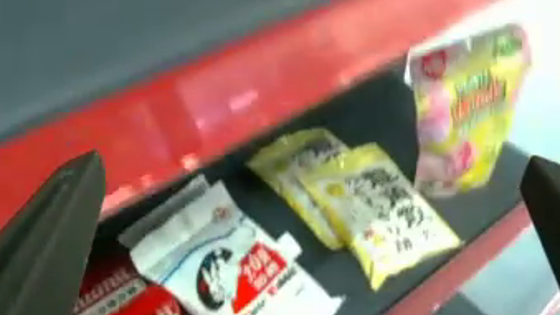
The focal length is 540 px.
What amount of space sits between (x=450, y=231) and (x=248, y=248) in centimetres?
25.1

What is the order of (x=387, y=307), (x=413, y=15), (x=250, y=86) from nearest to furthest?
(x=250, y=86) < (x=413, y=15) < (x=387, y=307)

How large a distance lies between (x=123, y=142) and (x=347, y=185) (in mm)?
504

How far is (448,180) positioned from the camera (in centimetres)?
69.8

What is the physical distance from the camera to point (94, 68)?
22.1 cm

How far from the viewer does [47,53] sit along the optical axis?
232mm

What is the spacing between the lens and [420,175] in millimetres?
701

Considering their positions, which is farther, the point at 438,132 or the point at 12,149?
the point at 438,132

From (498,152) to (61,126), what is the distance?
636 millimetres

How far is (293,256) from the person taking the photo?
632 millimetres

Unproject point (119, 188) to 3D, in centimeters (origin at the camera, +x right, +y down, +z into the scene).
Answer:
(-6.6, 1.3, 22.0)

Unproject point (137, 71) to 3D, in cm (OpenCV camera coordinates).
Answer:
(-5.8, -3.4, 22.0)

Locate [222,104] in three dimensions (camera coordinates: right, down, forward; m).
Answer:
(-0.025, -0.022, 0.238)

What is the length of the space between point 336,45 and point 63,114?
5.13 inches

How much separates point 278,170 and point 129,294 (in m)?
0.257

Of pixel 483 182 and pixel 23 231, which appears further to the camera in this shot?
pixel 483 182

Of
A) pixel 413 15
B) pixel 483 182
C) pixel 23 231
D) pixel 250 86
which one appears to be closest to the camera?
pixel 23 231

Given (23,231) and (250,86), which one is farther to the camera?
(250,86)

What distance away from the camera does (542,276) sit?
1150 millimetres

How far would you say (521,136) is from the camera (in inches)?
62.98

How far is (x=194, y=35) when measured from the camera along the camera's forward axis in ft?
0.773

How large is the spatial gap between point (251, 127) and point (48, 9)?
11.5cm

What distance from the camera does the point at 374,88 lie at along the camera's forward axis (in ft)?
2.870
